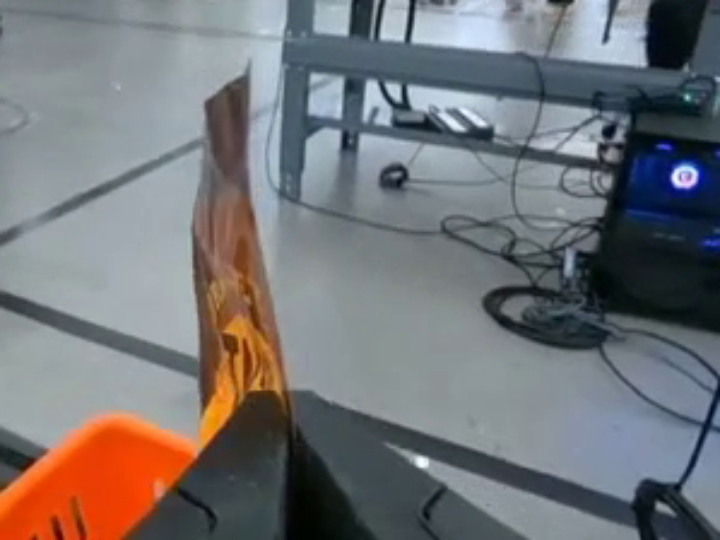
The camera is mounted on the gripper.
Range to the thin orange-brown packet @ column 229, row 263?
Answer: 0.12 m
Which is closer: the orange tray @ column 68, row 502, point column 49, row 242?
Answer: The orange tray @ column 68, row 502
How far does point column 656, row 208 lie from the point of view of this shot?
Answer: 2.09 m
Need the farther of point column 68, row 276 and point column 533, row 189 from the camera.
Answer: Point column 533, row 189
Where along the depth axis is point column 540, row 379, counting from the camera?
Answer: 1.85 m
